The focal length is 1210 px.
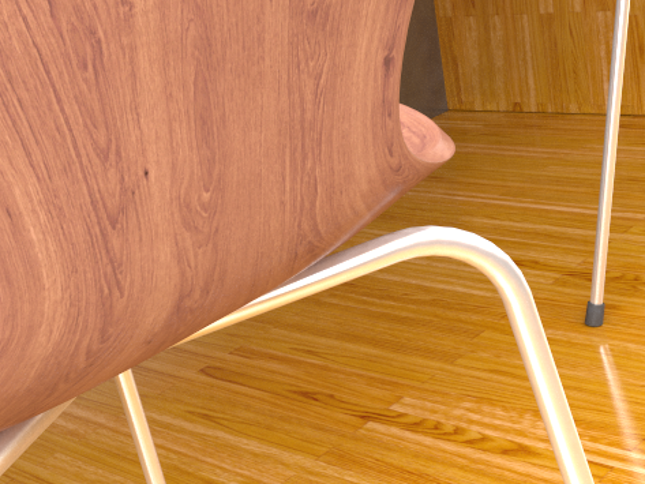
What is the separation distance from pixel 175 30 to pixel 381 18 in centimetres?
10

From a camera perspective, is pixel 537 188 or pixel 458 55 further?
pixel 458 55

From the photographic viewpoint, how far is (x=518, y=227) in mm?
1558

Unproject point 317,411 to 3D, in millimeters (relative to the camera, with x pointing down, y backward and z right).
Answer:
(160, -1159, -6)

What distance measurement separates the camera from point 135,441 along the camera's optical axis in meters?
0.77

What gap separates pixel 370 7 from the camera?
411 mm

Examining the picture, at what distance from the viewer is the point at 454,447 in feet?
3.48

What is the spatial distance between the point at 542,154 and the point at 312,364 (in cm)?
72

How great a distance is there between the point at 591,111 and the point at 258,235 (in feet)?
5.53

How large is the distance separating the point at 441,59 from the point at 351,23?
1.78 metres

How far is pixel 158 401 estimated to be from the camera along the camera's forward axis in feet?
4.02

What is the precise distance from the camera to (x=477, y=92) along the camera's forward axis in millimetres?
2130

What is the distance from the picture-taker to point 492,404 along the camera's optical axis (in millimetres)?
1126

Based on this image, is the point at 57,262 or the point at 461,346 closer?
the point at 57,262

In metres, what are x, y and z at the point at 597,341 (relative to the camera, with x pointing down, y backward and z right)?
(0.10, -1.22, 0.26)

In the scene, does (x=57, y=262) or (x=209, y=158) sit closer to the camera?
(x=57, y=262)

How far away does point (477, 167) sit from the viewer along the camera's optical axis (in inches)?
72.1

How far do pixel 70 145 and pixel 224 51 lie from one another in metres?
0.06

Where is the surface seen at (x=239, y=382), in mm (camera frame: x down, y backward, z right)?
(143, -1241, -86)

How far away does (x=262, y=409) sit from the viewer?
3.86 ft

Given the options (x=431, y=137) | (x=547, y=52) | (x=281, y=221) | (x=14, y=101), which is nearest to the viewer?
(x=14, y=101)

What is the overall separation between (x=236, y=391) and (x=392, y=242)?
76 centimetres

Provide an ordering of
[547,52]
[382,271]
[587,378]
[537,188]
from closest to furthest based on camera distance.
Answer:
1. [587,378]
2. [382,271]
3. [537,188]
4. [547,52]
